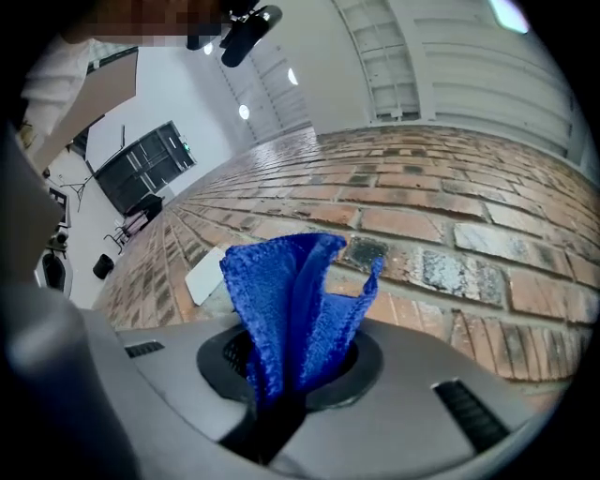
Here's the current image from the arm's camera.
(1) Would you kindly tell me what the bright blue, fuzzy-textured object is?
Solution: A blue cloth
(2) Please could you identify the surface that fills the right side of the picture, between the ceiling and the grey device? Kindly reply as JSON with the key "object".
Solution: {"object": "brick wall"}
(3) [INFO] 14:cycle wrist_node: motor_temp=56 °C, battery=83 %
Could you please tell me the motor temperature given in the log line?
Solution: 56 °C
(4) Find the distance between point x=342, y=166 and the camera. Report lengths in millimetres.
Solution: 348 millimetres
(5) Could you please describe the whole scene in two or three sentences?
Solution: A wide, fisheye view shows a grey gripper device with a crumpled blue cloth at its dark central opening. Behind it is a large surface of reddish-brown and grey bricks, with a white ceiling and bright lights above. Dark doors are visible in the background on the left, and part of a person appears at the upper left.
